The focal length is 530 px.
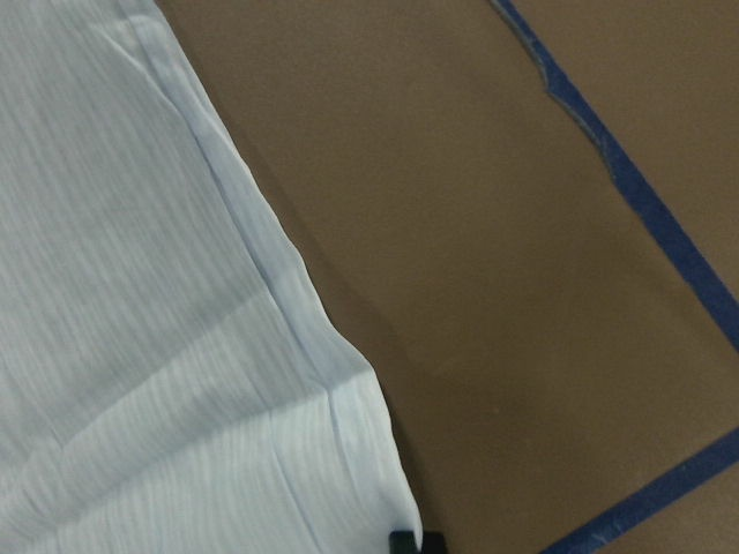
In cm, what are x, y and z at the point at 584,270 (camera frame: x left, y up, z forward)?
(-7.8, 0.2, 19.4)

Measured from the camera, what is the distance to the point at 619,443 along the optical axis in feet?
0.626

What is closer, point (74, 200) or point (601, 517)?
point (601, 517)

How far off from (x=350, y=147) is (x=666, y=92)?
117 millimetres

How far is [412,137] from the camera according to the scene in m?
0.203

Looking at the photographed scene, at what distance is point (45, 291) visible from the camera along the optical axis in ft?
0.724

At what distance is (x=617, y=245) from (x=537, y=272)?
30 millimetres

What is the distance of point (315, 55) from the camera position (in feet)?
0.687

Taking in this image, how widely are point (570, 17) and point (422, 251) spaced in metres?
0.102

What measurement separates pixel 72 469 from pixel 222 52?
0.179 meters

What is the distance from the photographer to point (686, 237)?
189mm

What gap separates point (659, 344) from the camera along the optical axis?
0.623ft

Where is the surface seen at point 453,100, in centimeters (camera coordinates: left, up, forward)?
(-3.1, 6.6, 20.2)

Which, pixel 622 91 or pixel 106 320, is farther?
pixel 106 320

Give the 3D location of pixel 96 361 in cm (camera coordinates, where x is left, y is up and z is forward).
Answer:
(11.2, -3.5, 21.7)

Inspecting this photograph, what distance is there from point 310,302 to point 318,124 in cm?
7.0

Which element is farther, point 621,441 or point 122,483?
point 122,483

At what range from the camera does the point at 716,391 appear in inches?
7.36

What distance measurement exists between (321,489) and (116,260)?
0.122m

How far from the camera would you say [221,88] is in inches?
8.41

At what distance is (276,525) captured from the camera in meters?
0.191
